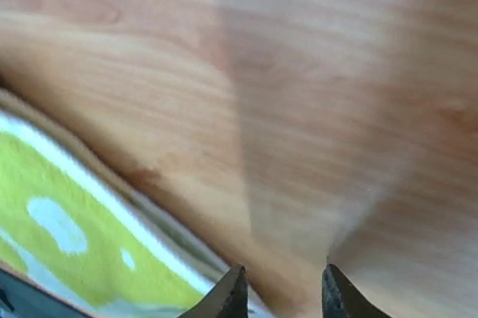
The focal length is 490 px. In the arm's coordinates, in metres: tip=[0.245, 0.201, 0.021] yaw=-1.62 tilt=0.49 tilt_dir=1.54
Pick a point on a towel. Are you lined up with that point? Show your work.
Towel: at (27, 191)
Where the gripper would land: (298, 254)
Gap right in the picture ≈ -0.108 m
Gap up in the picture ≈ -0.010 m (measured in the arm's xy plane; from this camera angle, the point appears above the landing spot)
Picture right, in the arm's axes = (cos(yaw), sin(yaw)) = (cos(-1.62), sin(-1.62)) = (-0.049, -0.999)
Picture up, in the arm's axes = (-sin(yaw), cos(yaw)) = (0.999, -0.049)
Move = gap right * picture right + gap up * picture up = -0.108 * (-0.049, -0.999) + (-0.010) * (0.999, -0.049) = (-0.005, 0.108) m
New position = tip + move = (0.245, 0.201) + (-0.005, 0.108) = (0.240, 0.309) m
Distance to move = sqrt((-0.005)^2 + 0.108^2) = 0.108 m
Lined up (within 0.02 m)? 0.108 >= 0.02, so no
